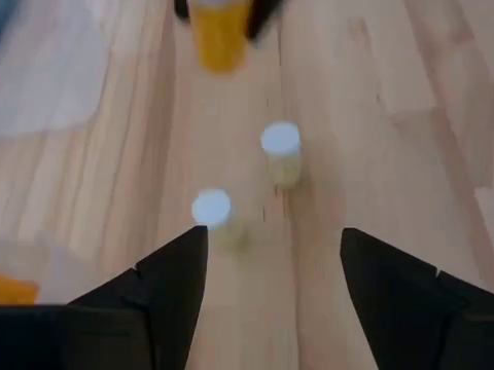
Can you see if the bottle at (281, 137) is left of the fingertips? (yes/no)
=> no
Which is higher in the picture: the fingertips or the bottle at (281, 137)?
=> the bottle at (281, 137)
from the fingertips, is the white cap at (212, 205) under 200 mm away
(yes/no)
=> yes
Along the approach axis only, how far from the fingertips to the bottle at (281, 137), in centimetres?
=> 13.4
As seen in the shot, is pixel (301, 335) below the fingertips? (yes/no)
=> yes
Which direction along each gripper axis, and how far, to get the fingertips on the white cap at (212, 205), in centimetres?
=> left: 3.5, down: 2.9 and forward: 10.5
